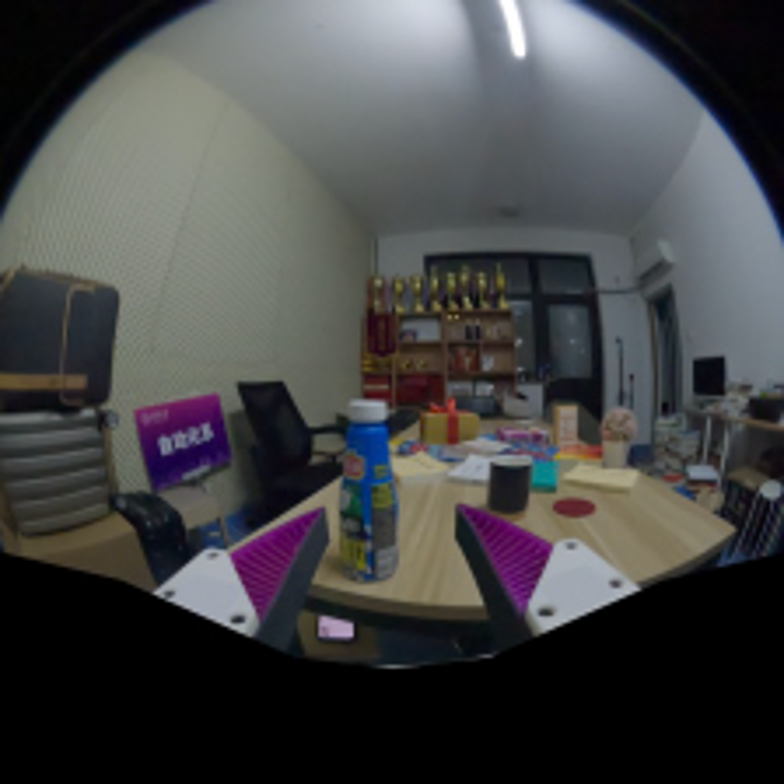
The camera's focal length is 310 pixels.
**Question:** If I'm looking through this camera, how far away is the blue label?
[A] 46 centimeters
[B] 22 centimeters
[C] 32 centimeters
[D] 16 centimeters
**Answer:** [C]

**Question:** How wide is the blue label from the gripper's point of view?
[A] 13 centimeters
[B] 27 centimeters
[C] 6 centimeters
**Answer:** [C]

**Question:** how far away is the round light wooden table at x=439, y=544 from the camera in this shot
[A] 276 centimeters
[B] 78 centimeters
[C] 147 centimeters
[D] 42 centimeters
**Answer:** [D]

